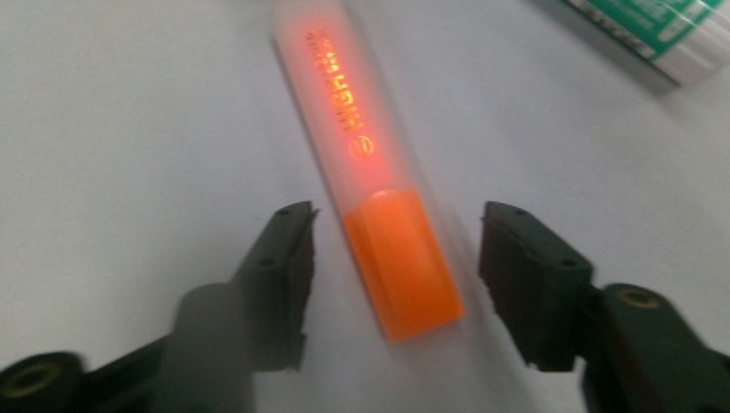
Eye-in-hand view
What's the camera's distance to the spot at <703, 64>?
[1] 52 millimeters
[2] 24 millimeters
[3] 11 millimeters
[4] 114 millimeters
4
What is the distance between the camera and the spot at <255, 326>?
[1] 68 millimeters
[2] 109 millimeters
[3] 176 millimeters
1
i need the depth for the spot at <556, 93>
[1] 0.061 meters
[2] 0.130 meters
2
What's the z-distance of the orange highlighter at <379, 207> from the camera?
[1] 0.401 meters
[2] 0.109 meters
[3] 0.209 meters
2
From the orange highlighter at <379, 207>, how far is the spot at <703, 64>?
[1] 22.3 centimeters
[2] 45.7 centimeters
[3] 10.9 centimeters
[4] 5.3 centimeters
3
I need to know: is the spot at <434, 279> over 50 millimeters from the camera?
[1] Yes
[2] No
1
